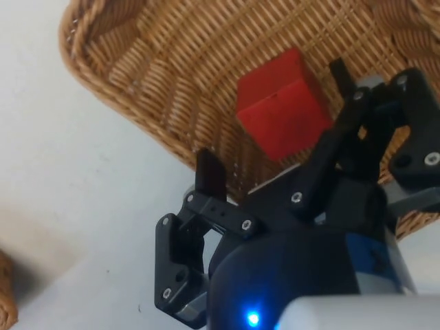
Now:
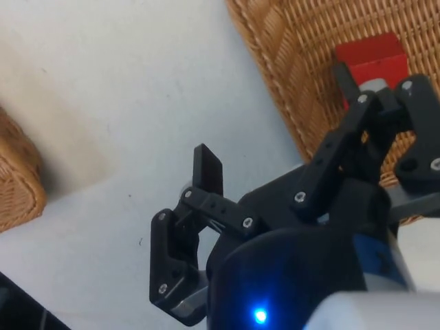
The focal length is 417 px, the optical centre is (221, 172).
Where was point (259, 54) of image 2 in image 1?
[145, 124]
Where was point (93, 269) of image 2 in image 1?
out of view
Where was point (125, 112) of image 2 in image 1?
[65, 198]
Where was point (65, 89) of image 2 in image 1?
[0, 193]
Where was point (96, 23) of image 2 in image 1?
out of view
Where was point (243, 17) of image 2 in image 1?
[107, 93]
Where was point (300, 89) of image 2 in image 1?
[215, 136]
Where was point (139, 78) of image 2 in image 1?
[63, 163]
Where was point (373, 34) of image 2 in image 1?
[275, 54]
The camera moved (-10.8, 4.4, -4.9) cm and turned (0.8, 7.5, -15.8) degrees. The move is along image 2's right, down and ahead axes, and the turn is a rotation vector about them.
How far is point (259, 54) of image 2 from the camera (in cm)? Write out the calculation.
In image 1: (145, 124)
Lens distortion: small
Without the rotation = (145, 124) rotated by (-0.8, -7.5, 15.8) degrees = (104, 101)
Shift in x = 104 − 259 = -155 px
Pixels from centre = 104 − 221 = -117 px
Depth = (focal length × move right − pixels from centre × move ahead) / shift = (417 × (-10.8) − (-117) × (-4.9)) / (-155) = (-4503.6 − 573.3) / (-155) = -5076.9 / (-155) = 32.8 cm
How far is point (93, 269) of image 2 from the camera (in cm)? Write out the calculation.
In image 1: out of view, so can't triangulate
Depth ≈ 60.2 cm
